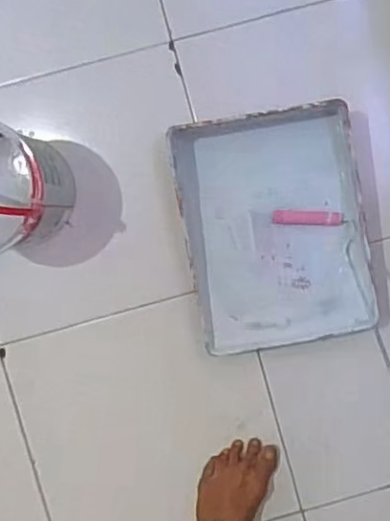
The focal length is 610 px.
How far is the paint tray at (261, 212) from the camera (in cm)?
98.0
